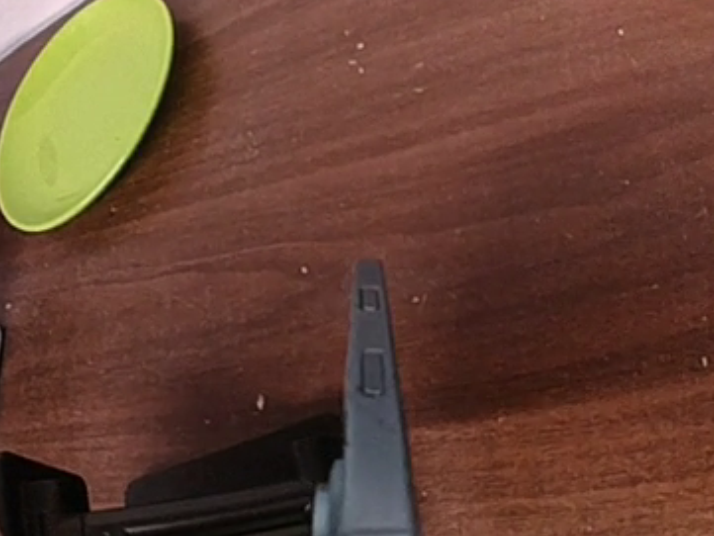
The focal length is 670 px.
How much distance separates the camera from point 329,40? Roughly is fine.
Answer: 29 cm.
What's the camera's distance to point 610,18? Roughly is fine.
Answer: 23 cm.
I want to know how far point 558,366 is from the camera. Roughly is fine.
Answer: 20 cm.
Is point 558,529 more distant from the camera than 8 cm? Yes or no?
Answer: Yes.
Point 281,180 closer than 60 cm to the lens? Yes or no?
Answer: Yes.
